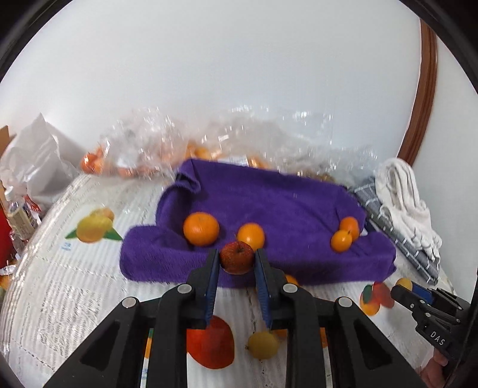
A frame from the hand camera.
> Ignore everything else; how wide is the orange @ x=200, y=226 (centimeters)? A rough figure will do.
Around 4 centimeters.
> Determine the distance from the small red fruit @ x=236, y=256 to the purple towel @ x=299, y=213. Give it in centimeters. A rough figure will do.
Around 22 centimeters.
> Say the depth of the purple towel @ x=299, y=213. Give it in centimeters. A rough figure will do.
Around 30 centimeters.
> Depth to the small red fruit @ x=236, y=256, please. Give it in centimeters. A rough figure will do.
Around 11 centimeters.
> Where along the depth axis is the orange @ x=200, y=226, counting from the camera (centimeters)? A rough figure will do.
Around 19 centimeters.
